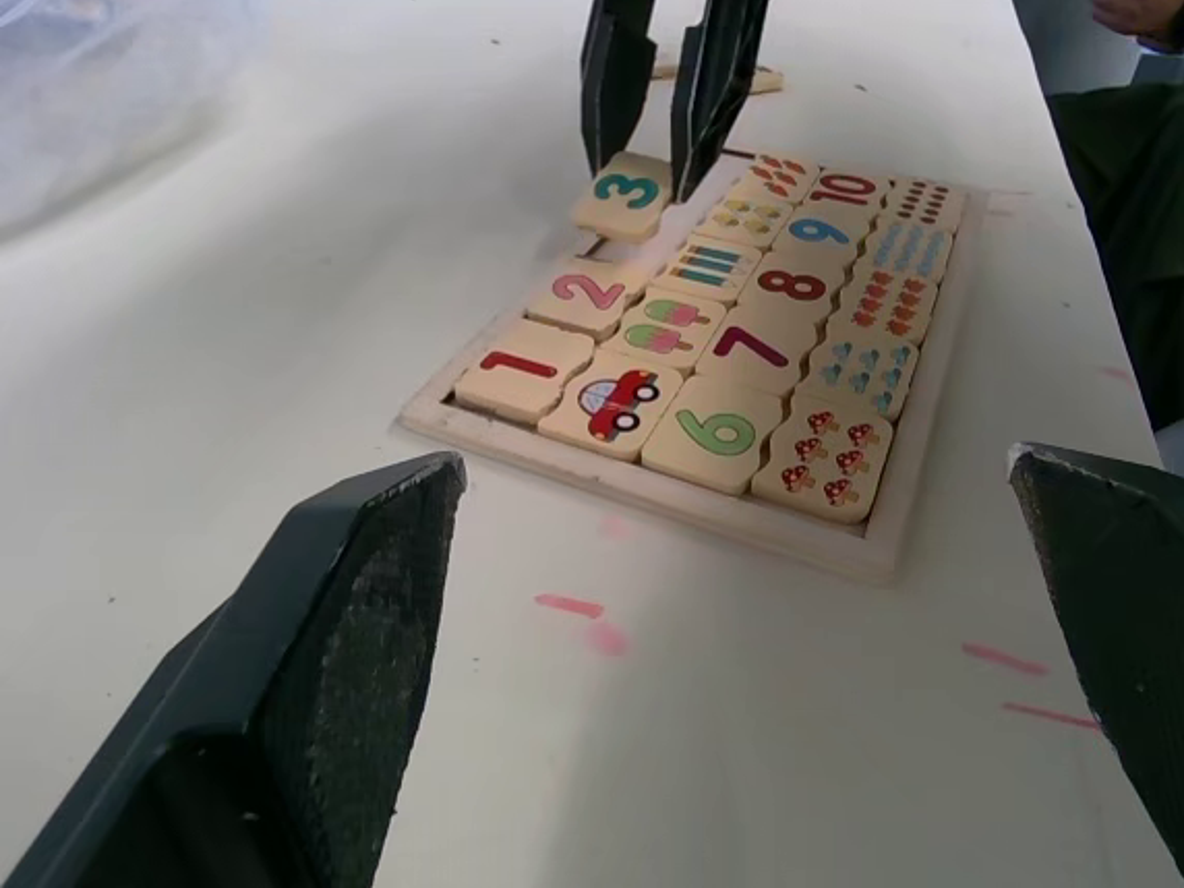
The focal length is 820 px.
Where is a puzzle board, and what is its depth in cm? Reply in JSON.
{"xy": [715, 361], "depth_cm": 22.8}
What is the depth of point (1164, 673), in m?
0.073
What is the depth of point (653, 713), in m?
0.153
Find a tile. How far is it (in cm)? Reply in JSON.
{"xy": [715, 427], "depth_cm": 20.7}
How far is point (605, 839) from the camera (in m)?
0.135
